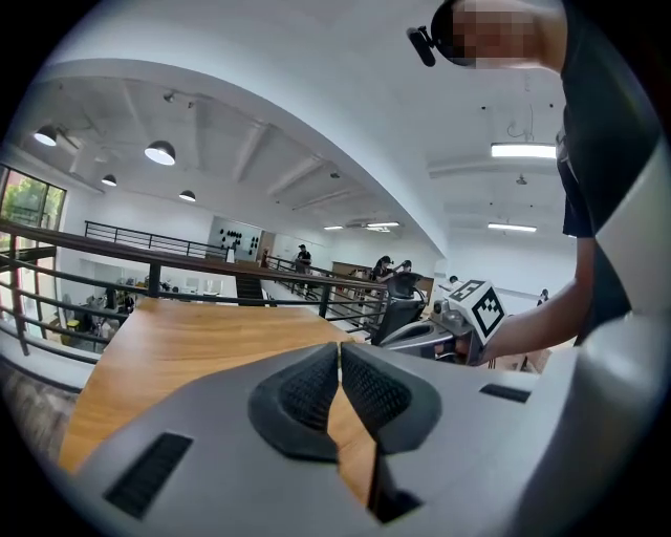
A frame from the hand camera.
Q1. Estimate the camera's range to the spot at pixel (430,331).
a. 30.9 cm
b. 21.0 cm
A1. b. 21.0 cm

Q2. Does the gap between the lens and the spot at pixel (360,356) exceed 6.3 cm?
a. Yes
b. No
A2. a. Yes

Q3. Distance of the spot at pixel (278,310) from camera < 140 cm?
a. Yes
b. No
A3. a. Yes

